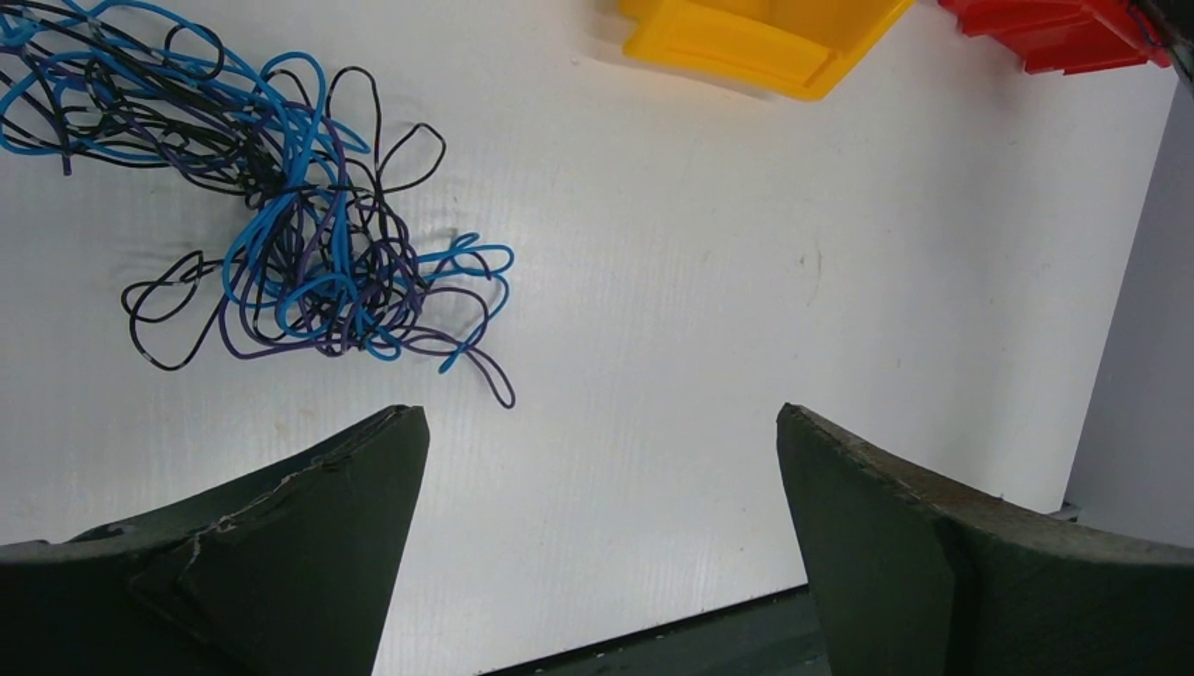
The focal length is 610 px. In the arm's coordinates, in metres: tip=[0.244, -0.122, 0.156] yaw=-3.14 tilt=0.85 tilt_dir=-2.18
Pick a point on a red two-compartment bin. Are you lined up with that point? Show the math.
Red two-compartment bin: at (1076, 35)
Where the gripper would land if lowered straight down: (435, 333)
Offset right in the picture ≈ 0.407 m
Offset up in the picture ≈ 0.163 m
Picture right, in the arm's axes = (cos(yaw), sin(yaw)) = (cos(-3.14), sin(-3.14)) = (-1.000, -0.002)
Picture up, in the arm's axes = (-sin(yaw), cos(yaw)) = (0.002, -1.000)
Move = offset right · picture right + offset up · picture up = 0.407 · (-1.000, -0.002) + 0.163 · (0.002, -1.000) = (-0.407, -0.164) m
Target = tip + move = (0.244, -0.122) + (-0.407, -0.164) = (-0.163, -0.286) m
Length of the move = √((-0.407)² + (-0.164)²) = 0.439 m
Lined up (within 0.02 m)? 0.439 ≥ 0.02, so no
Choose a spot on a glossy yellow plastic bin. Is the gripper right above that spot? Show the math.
Glossy yellow plastic bin: at (784, 45)
Where the gripper would land if lowered straight down: (435, 333)
Offset right in the picture ≈ 0.152 m
Offset up in the picture ≈ 0.124 m
Picture right, in the arm's axes = (cos(yaw), sin(yaw)) = (cos(-3.14), sin(-3.14)) = (-1.000, -0.002)
Picture up, in the arm's axes = (-sin(yaw), cos(yaw)) = (0.002, -1.000)
Move = offset right · picture right + offset up · picture up = 0.152 · (-1.000, -0.002) + 0.124 · (0.002, -1.000) = (-0.152, -0.124) m
Target = tip + move = (0.244, -0.122) + (-0.152, -0.124) = (0.092, -0.246) m
Length of the move = √((-0.152)² + (-0.124)²) = 0.196 m
Lined up (within 0.02 m)? 0.196 ≥ 0.02, so no
